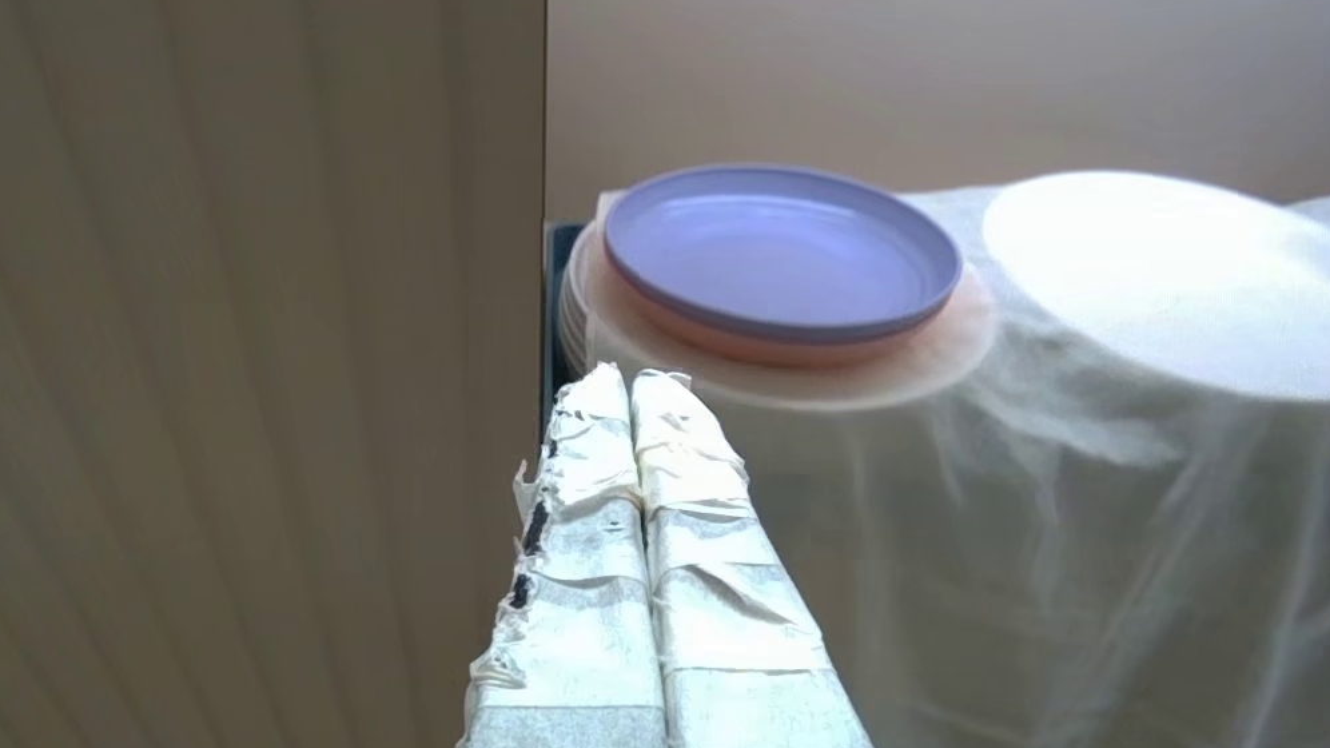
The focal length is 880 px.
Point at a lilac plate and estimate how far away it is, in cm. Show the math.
Position in the image: (783, 253)
Opposite edges: (605, 238), (962, 270)
Apparent size = √((962 - 605)² + (270 - 238)²) = 358 px
Physical size ≈ 19.5 cm
Distance = focal length · physical size / apparent size = 880 · 19.5 / 358 = 47.9 cm
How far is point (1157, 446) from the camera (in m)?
0.45
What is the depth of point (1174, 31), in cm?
61.8
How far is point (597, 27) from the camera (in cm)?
62.0
